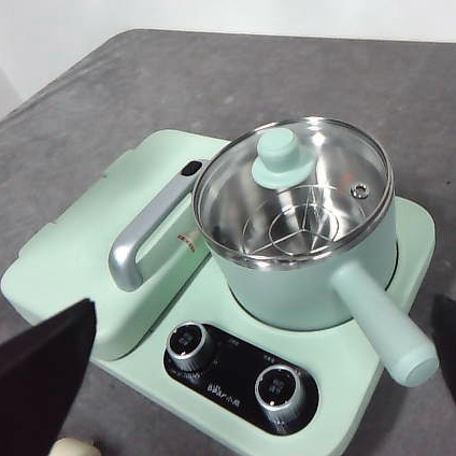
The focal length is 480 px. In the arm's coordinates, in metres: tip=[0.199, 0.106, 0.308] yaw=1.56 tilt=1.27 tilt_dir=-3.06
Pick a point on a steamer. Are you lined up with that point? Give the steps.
Steamer: pixel (299, 226)
Spot straight below the gripper: below the image
Offset right in the image ≈ -0.016 m
Offset up in the image ≈ 0.210 m
Image right, in the arm's axes = (cos(yaw), sin(yaw)) = (cos(1.56), sin(1.56)) = (0.011, 1.000)
Image up, in the arm's axes = (-sin(yaw), cos(yaw)) = (-1.000, 0.011)
Move = offset right × image right + offset up × image up = -0.016 × (0.011, 1.000) + 0.210 × (-1.000, 0.011) = (-0.210, -0.014) m
Goal = tip + move = (0.199, 0.106) + (-0.210, -0.014) = (-0.011, 0.092) m
Distance to move = √((-0.210)² + (-0.014)²) = 0.210 m
Lined up (within 0.02 m)? 0.210 ≥ 0.02, so no
